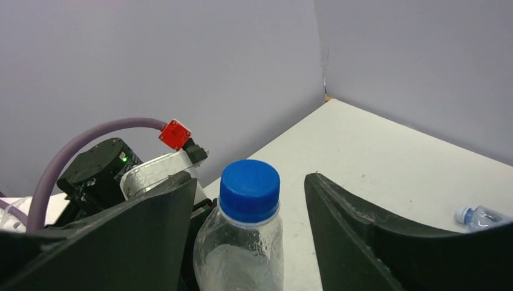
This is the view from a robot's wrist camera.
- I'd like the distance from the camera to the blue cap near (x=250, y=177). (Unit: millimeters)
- 123 millimeters.
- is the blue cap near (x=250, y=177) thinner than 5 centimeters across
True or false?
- True.
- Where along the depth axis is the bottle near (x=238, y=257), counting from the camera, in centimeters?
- 13.3 centimeters.
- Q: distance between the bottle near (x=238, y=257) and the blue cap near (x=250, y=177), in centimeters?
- 4.3 centimeters.
